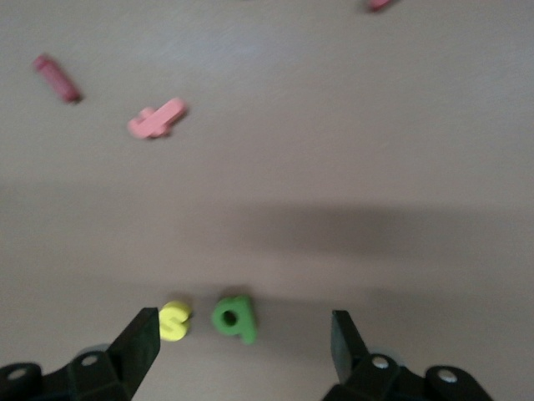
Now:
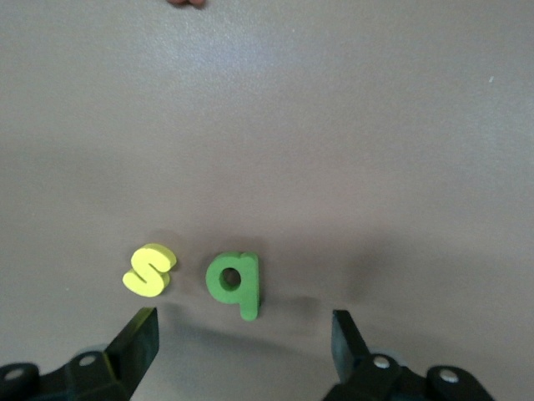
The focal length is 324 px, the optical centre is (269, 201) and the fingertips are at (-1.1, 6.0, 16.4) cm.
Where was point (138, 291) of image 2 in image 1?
[168, 337]
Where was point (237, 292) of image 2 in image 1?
[237, 325]
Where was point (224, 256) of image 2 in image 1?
[223, 303]
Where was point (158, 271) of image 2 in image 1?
[179, 321]
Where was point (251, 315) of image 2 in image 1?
[250, 339]
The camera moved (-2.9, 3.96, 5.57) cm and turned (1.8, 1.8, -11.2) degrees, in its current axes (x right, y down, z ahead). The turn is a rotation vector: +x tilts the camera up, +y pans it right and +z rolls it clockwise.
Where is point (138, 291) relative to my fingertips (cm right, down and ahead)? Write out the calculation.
Match in image 1: (168, 337)
Lens distortion: small
Without the rotation = (168, 337) rotated by (-1.8, -1.8, 11.2) degrees = (129, 327)
Shift in y = 327 − 291 = 36 px
Pixels from centre = 327 − 201 = 126 px
Depth = (focal length × move down − pixels from centre × move ahead) / shift = (324 × 3.96 − 126 × 5.57) / 36 = (1283.04 − 701.82) / 36 = 581.22 / 36 = 16.1 cm
Right of the camera = (x − centre x) × depth / focal length = (138 − 269) × 16.1 / 324 = -6.5 cm
Down from the camera = (y − centre y) × depth / focal length = (291 − 201) × 16.1 / 324 = 4.5 cm
Offset = (right, down, depth) − fingertips = (-6.5, 4.5, 16.1) − (-1.1, 6.0, 16.4) = (-5.4, -1.5, -0.3) cm
If I closed now, would that point be between the fingertips? no
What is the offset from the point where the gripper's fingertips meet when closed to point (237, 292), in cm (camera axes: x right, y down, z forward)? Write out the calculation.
Match in image 1: (237, 325)
Lens distortion: small
Without the rotation = (237, 325) rotated by (-1.8, -1.8, 11.2) degrees = (201, 328)
Shift in x = 201 − 237 = -36 px
Pixels from centre = 201 − 269 = -68 px
Depth = (focal length × move right − pixels from centre × move ahead) / shift = (324 × (-2.9) − (-68) × 5.57) / (-36) = (-939.6 − (-378.76)) / (-36) = -560.84 / (-36) = 15.6 cm
Right of the camera = (x − centre x) × depth / focal length = (237 − 269) × 15.6 / 324 = -1.5 cm
Down from the camera = (y − centre y) × depth / focal length = (292 − 201) × 15.6 / 324 = 4.4 cm
Offset = (right, down, depth) − fingertips = (-1.5, 4.4, 15.6) − (-1.1, 6.0, 16.4) = (-0.4, -1.6, -0.8) cm
If I closed now, would that point be between the fingertips? maybe
